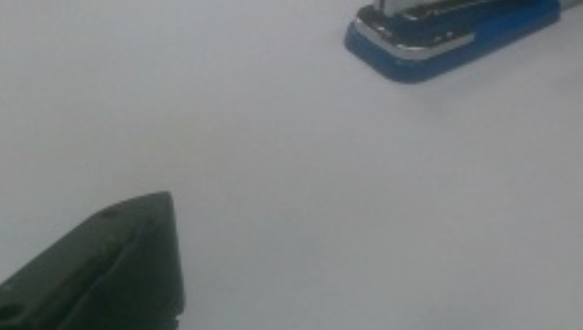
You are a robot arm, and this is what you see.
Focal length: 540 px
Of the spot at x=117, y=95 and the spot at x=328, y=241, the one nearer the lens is the spot at x=328, y=241.
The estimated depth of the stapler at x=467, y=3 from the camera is 27.6 cm.
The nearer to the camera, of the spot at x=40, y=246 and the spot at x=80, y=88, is the spot at x=40, y=246.
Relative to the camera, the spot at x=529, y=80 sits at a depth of 26.4 cm.
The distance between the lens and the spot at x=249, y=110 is 25.2 cm.
